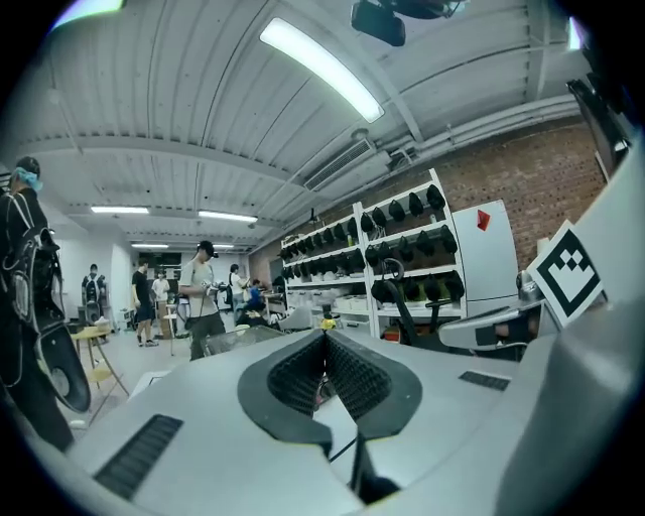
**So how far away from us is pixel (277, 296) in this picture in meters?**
4.53 meters.

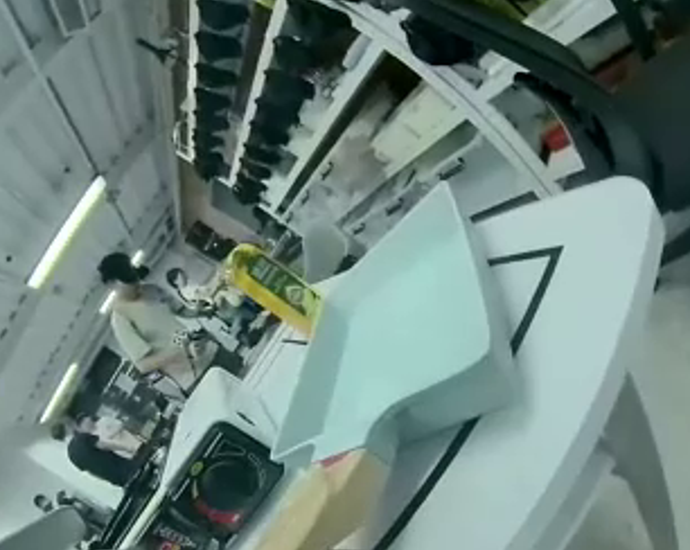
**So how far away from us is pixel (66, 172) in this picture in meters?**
2.78 meters.

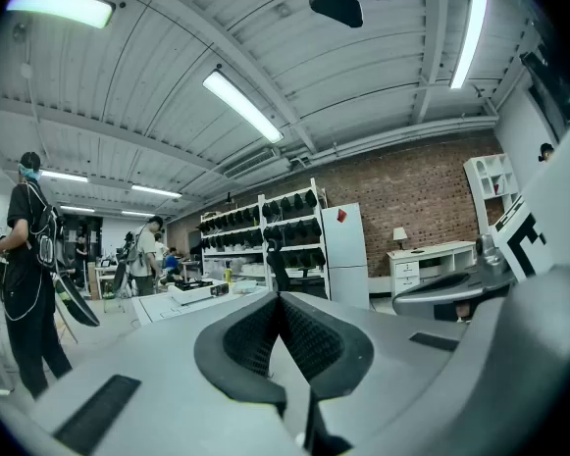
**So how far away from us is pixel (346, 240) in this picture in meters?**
2.05 meters.

